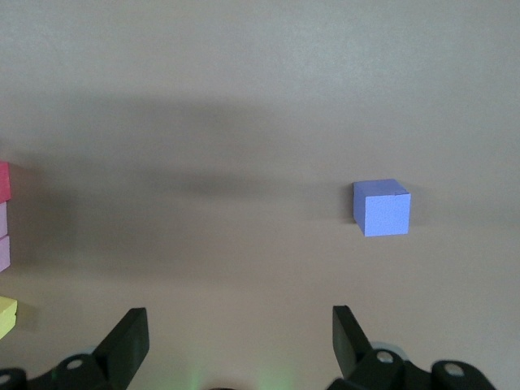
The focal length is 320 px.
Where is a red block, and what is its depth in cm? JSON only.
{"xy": [4, 166], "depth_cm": 46.4}
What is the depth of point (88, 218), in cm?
49.7
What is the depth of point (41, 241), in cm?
51.3
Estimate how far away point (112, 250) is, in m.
0.52
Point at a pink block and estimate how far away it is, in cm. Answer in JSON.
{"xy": [4, 241], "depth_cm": 50.3}
